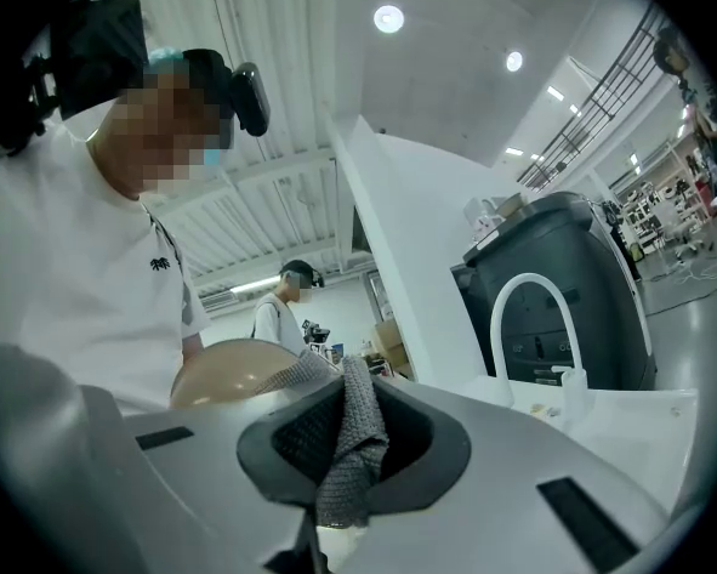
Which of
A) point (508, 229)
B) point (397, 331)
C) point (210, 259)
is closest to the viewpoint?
point (508, 229)

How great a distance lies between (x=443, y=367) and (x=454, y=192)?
231.9 centimetres

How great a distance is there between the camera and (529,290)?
51.5 cm

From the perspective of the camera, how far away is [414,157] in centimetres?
223.2

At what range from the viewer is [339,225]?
2490 millimetres

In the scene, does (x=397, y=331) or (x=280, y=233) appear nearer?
(x=397, y=331)

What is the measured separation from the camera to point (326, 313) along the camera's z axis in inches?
137.35

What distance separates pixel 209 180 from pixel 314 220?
1437 mm

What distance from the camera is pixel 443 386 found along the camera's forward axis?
0.615 m

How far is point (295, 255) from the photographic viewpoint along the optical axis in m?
2.926

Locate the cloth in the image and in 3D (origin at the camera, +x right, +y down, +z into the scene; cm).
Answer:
(348, 449), at (-0.4, 7.2, 6.5)

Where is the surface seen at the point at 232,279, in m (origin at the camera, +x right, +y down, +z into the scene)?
(-2.248, -0.129, 2.900)

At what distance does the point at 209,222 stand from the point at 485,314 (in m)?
2.910

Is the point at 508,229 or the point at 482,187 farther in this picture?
the point at 482,187

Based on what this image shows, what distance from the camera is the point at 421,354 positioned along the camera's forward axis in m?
0.699

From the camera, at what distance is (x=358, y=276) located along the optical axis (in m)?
3.696

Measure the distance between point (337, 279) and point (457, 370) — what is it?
10.384 ft

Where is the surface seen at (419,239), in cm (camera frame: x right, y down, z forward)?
(27.1, -21.2, 78.3)
